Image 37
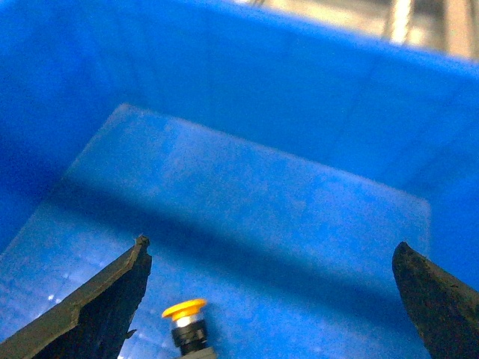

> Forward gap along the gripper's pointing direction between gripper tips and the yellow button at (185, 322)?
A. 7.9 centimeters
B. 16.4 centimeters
A
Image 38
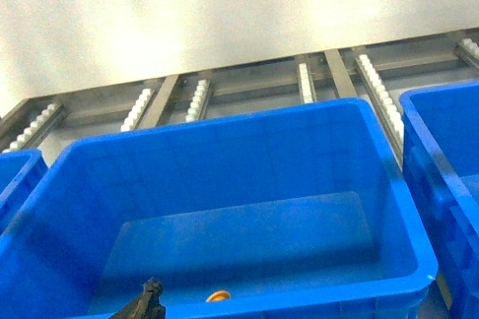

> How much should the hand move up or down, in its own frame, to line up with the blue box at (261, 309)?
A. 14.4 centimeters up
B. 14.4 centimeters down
B
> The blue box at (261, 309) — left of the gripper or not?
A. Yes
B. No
A
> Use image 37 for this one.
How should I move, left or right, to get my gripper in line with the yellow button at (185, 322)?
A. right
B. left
B
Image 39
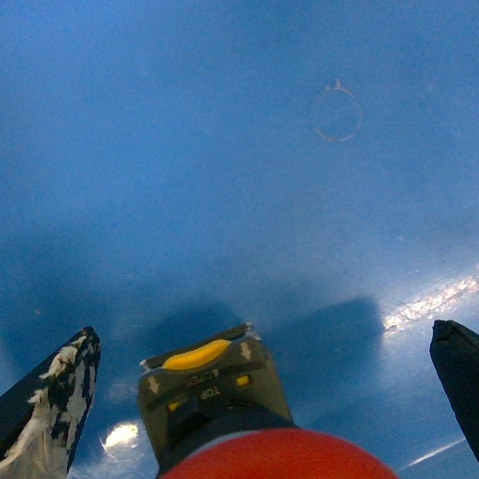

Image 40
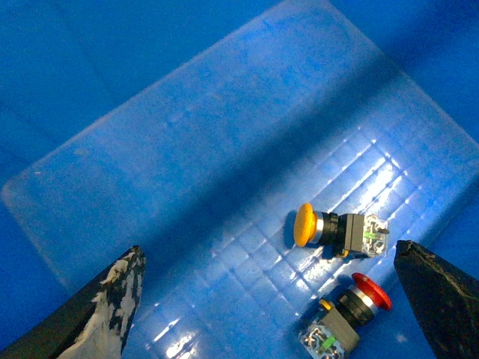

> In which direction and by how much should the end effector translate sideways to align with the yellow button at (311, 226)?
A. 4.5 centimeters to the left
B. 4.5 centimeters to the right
B
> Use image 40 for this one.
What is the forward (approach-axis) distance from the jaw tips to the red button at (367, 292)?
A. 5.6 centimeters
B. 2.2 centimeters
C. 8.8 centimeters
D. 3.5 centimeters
C
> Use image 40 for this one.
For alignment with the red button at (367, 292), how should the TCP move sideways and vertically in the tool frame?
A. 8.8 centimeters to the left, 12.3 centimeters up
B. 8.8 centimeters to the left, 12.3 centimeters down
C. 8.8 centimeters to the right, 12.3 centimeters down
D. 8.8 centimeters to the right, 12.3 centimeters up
C
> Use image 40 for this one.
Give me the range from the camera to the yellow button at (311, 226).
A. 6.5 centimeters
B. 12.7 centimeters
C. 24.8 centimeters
C
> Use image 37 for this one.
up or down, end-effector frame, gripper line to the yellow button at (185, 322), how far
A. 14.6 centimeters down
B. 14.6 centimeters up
A
